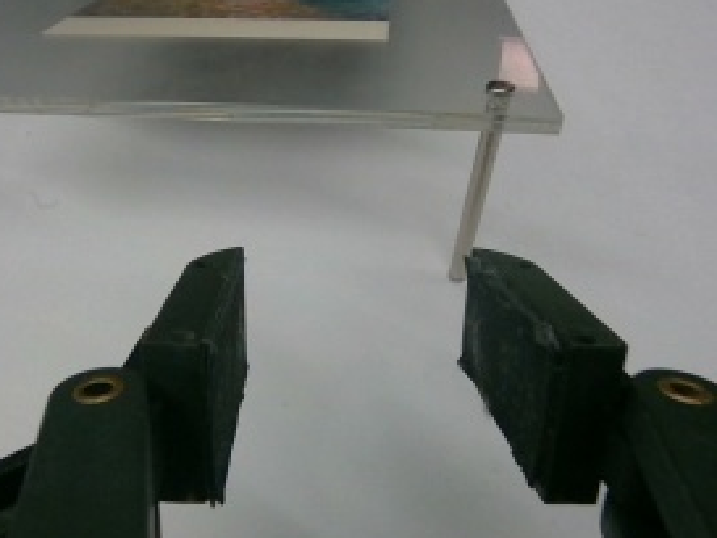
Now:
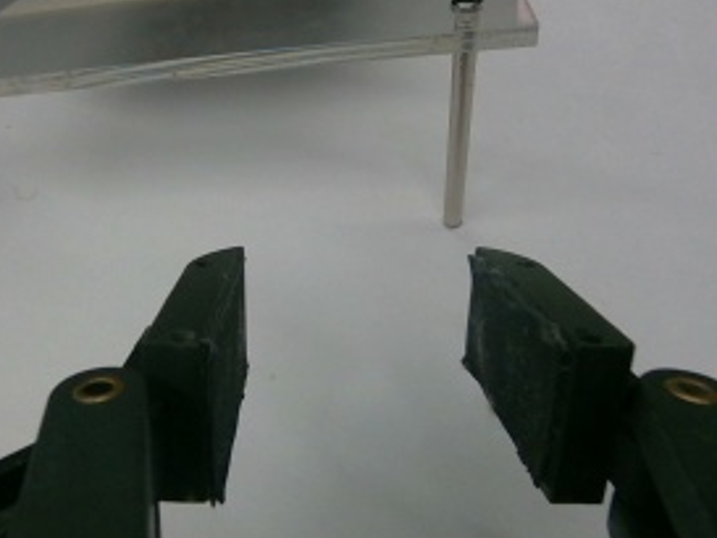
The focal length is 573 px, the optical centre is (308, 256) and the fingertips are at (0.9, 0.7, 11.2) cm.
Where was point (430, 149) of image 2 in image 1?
[440, 208]
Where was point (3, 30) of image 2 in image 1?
[50, 47]
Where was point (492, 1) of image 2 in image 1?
[520, 90]
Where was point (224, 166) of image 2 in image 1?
[237, 198]
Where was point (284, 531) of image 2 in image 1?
out of view
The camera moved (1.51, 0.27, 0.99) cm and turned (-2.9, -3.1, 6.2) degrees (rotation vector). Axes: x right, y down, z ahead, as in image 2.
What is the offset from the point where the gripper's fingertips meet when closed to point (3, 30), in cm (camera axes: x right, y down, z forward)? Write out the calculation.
In image 1: (50, 47)
Lens distortion: small
Without the rotation = (50, 47) rotated by (2.9, 3.1, -6.2) degrees = (60, 47)
Shift in x = 60 - 3 = 57 px
Pixels from centre = 60 - 308 = -248 px
Depth = (focal length × move right - pixels from centre × move ahead) / shift = (573 × 1.51 - (-248) × 0.99) / 57 = (865.23 - (-245.52)) / 57 = 1110.75 / 57 = 19.5 cm
Right of the camera ≈ -10.5 cm
Down from the camera ≈ -7.8 cm
From the fingertips = (right, down, depth) - fingertips = (-10.5, -7.8, 19.5) - (0.9, 0.7, 11.2) = (-11.4, -8.5, 8.3) cm
Would the fingertips close on that exact spot? no
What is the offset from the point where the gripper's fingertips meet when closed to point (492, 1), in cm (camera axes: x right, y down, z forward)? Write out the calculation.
In image 1: (520, 90)
Lens distortion: small
Without the rotation = (520, 90) rotated by (2.9, 3.1, -6.2) degrees = (538, 30)
Shift in x = 538 - 492 = 46 px
Pixels from centre = 538 - 308 = 230 px
Depth = (focal length × move right - pixels from centre × move ahead) / shift = (573 × 1.51 - 230 × 0.99) / 46 = (865.23 - 227.7) / 46 = 637.53 / 46 = 13.9 cm
Right of the camera = (x - centre x) × depth / focal length = (492 - 308) × 13.9 / 573 = 4.5 cm
Down from the camera = (y - centre y) × depth / focal length = (1 - 256) × 13.9 / 573 = -6.2 cm
From the fingertips = (right, down, depth) - fingertips = (4.5, -6.2, 13.9) - (0.9, 0.7, 11.2) = (3.6, -6.9, 2.7) cm
Would the fingertips close on that exact spot? no
